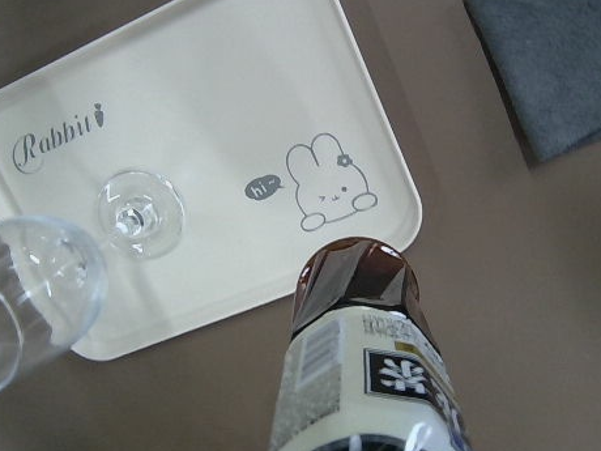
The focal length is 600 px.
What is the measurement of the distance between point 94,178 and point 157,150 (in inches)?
2.20

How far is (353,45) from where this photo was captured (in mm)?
402

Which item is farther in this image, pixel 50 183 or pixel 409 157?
pixel 50 183

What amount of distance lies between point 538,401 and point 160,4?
404mm

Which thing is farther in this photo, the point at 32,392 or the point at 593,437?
the point at 32,392

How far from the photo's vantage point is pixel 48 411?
53.5 cm

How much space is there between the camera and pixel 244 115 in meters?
0.432

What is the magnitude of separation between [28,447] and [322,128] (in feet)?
1.277

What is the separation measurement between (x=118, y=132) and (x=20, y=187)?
0.312ft

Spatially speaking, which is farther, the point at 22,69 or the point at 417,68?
the point at 22,69

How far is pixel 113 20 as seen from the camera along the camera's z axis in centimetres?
42.9

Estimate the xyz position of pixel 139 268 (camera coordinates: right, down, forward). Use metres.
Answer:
(-0.127, 0.034, 0.480)

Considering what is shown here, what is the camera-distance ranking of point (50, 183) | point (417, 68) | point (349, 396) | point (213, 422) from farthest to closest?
point (213, 422) → point (50, 183) → point (417, 68) → point (349, 396)

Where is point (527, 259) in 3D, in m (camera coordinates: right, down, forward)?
(0.163, 0.024, 0.431)

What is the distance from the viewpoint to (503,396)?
0.464 metres

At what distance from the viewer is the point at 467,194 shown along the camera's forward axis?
0.424m

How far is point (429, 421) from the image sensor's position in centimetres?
11.3

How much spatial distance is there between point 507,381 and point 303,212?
202mm

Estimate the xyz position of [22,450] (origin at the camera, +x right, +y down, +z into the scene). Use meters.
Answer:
(-0.246, 0.199, 0.551)

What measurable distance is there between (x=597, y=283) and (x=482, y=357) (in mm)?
99

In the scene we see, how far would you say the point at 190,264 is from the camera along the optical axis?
472 mm

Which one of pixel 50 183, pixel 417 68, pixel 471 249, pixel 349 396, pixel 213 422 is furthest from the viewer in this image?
pixel 213 422

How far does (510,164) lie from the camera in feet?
1.356
